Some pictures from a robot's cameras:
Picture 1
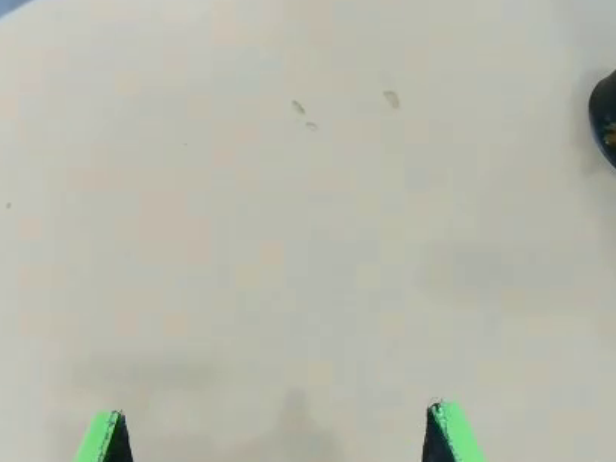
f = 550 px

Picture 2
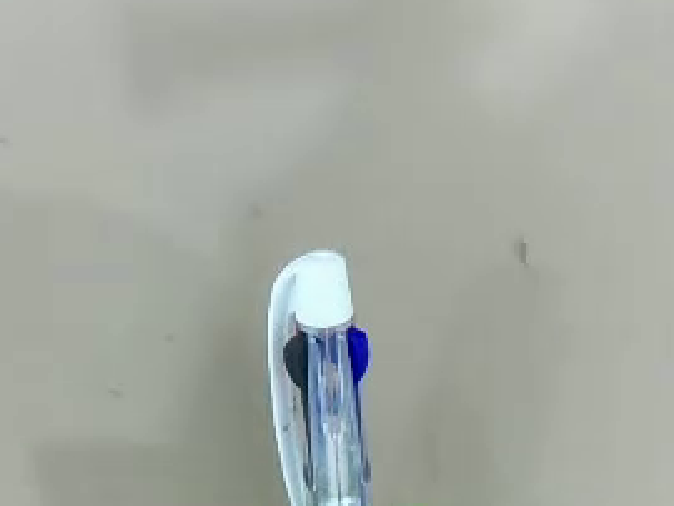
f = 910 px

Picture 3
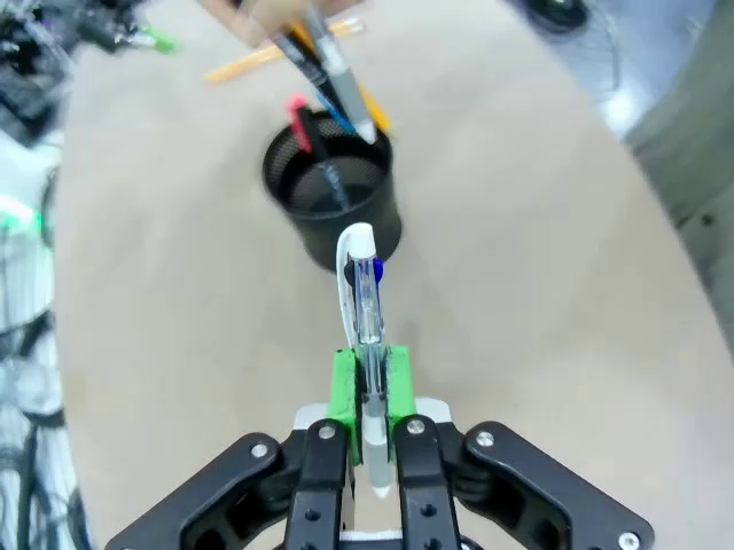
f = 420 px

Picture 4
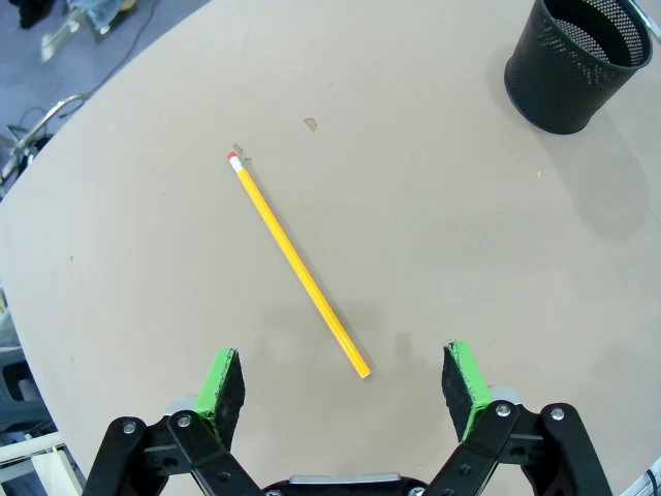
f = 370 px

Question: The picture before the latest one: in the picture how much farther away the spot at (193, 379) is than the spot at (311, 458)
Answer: Approximately 217 mm.

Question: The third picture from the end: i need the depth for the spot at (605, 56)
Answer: Estimated at 135 mm.

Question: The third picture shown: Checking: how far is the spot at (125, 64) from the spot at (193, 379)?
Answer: I'd say 454 mm.

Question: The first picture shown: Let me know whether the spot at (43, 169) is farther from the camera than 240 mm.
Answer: yes

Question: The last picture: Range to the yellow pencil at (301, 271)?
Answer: The camera is 248 mm from the yellow pencil at (301, 271).

